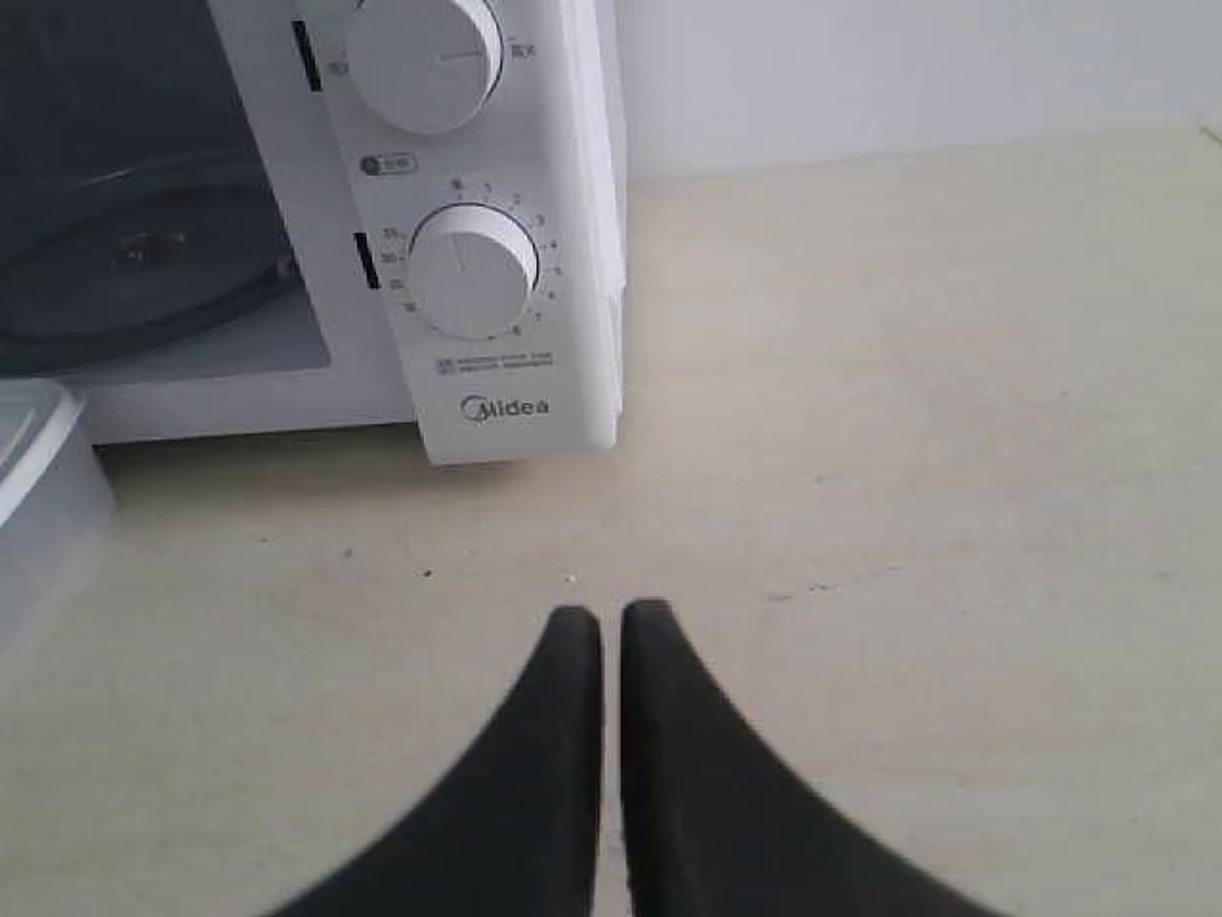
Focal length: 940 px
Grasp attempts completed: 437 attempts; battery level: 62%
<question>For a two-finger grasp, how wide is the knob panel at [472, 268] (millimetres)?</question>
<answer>44 mm</answer>
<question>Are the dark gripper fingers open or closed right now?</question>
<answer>Closed, or very nearly so</answer>
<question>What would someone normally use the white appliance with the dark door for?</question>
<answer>It is a microwave oven, normally used for heating or cooking food.</answer>
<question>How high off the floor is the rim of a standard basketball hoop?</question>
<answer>A standard basketball rim is 10 feet, or about 3.05 metres, above the floor.</answer>
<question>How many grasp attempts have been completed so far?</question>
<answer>So far, 437 grasp attempts have been completed.</answer>
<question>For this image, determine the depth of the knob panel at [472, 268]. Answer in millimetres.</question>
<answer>329 mm</answer>
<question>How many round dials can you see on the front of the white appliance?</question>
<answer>Two dials</answer>
